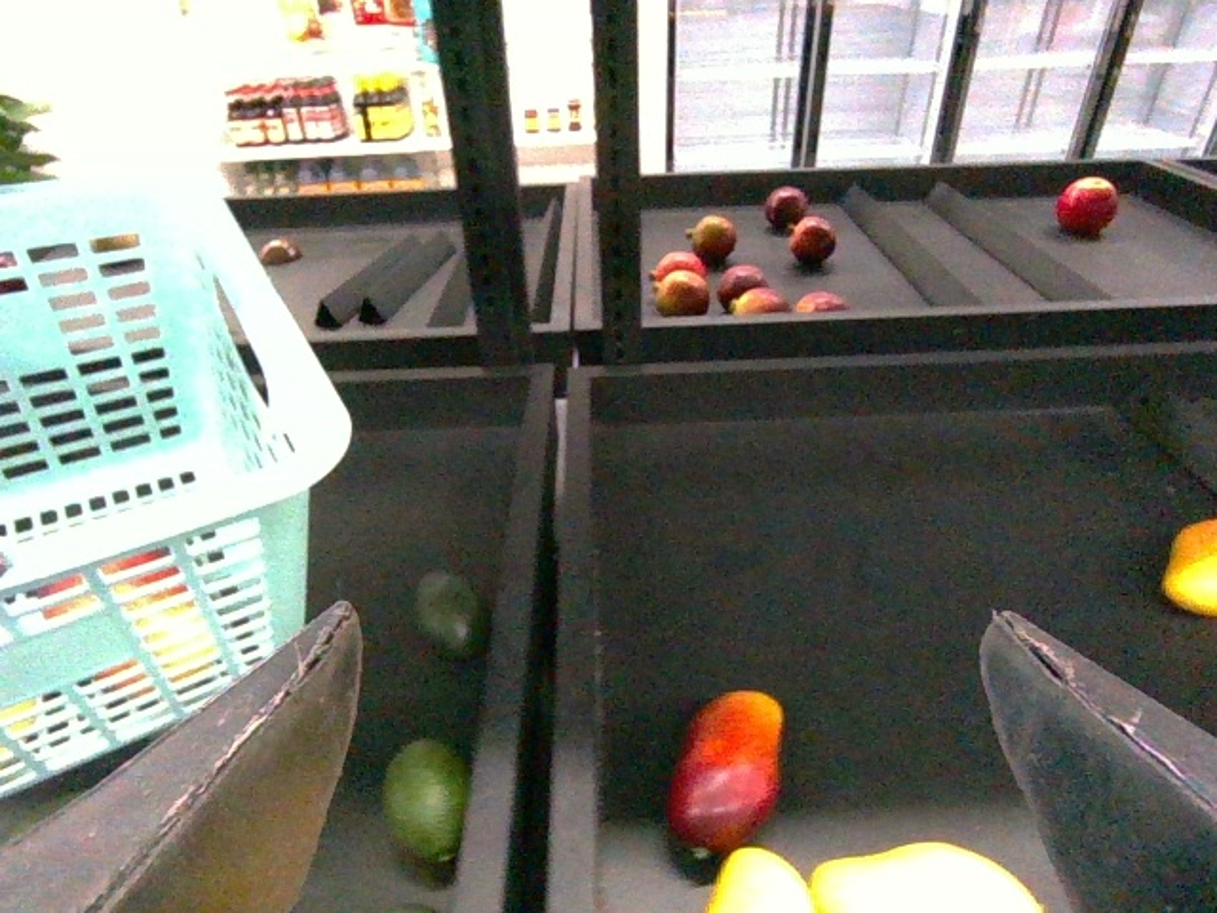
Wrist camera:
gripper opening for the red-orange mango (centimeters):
6.4
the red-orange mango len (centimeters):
11.3
